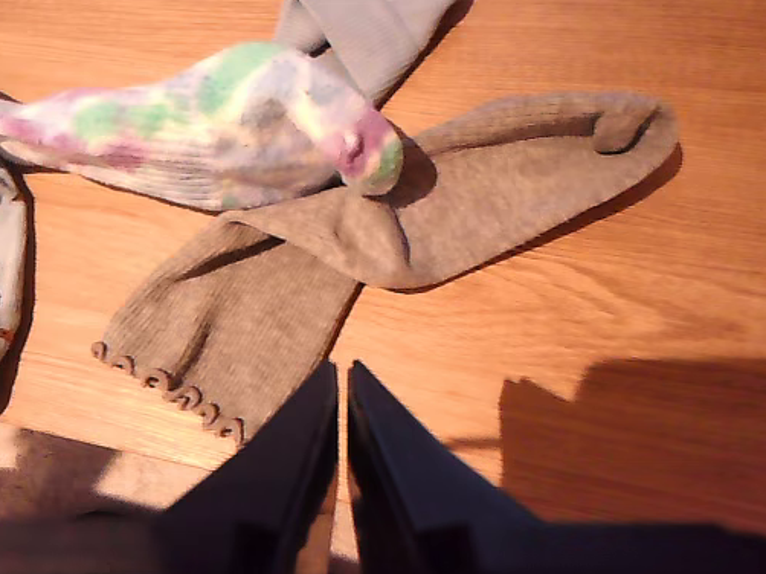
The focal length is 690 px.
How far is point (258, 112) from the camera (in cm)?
22.9
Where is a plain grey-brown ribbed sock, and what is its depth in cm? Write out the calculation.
Position in the image: (240, 313)
Edge pixels: (145, 385), (589, 93)
Size in the image = sqrt((589 - 145)^2 + (385 - 93)^2) = 531 px
Actual size: about 20.2 cm
Distance from the camera = focal length * actual size / size in the image = 690 * 20.2 / 531 = 26.2 cm
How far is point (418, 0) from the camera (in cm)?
30.2
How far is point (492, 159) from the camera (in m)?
0.279
